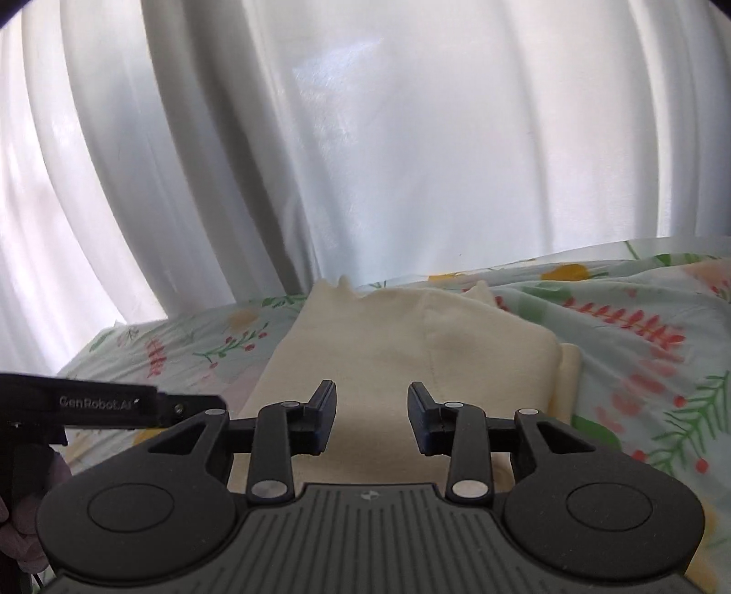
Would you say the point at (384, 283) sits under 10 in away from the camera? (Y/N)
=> N
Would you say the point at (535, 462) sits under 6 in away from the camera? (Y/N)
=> Y
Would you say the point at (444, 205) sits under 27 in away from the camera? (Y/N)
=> Y
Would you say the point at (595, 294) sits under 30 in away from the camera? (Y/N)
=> Y
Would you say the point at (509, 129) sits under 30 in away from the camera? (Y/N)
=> Y
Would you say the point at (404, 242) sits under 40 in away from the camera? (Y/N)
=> Y
